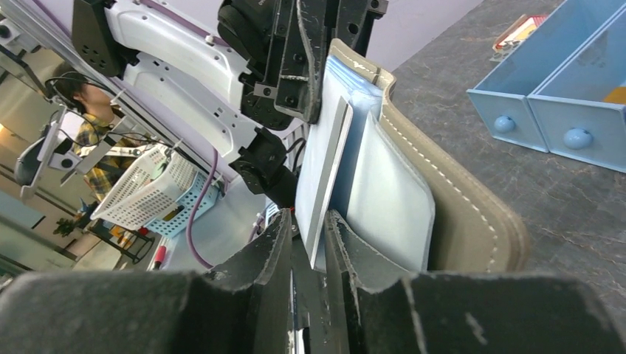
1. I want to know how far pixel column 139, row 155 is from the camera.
About 107.7 centimeters
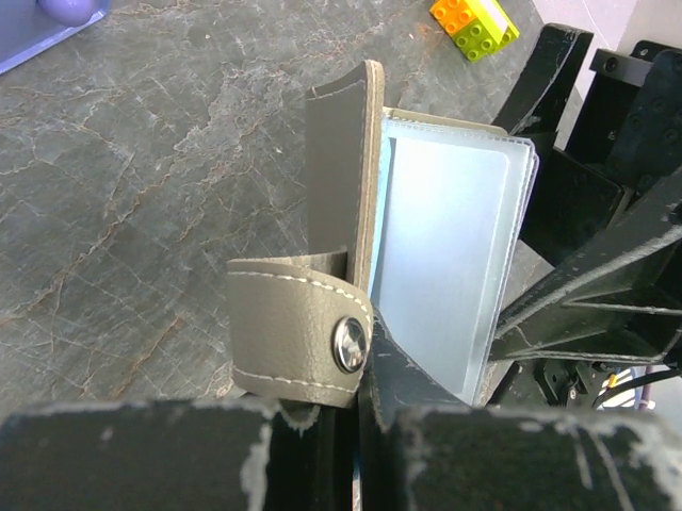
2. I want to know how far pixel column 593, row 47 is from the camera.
About 57.2 centimeters
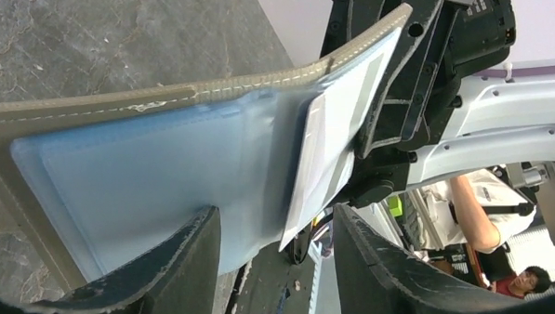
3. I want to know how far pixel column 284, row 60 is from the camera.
About 67.1 centimeters
